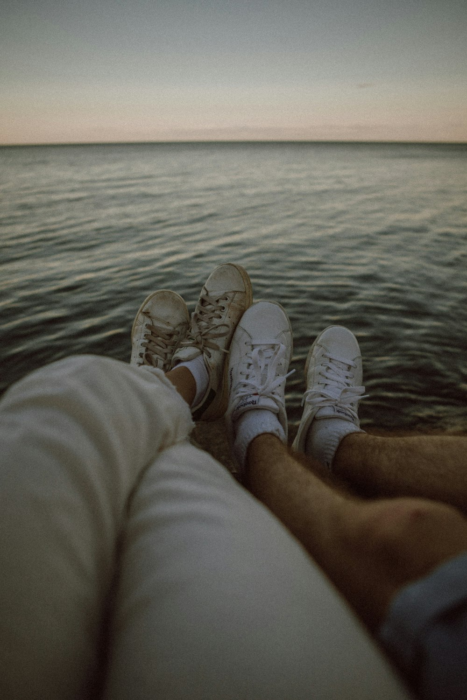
Give the true size of the white sneaker near column 215, row 334 along its longest axis. Give it in mm. Use a full sentence.
Answer: Tip to tip, the white sneaker near column 215, row 334 measures about 284 mm.
For the shoe laces near column 207, row 323, is its width over 170 mm?
Answer: no
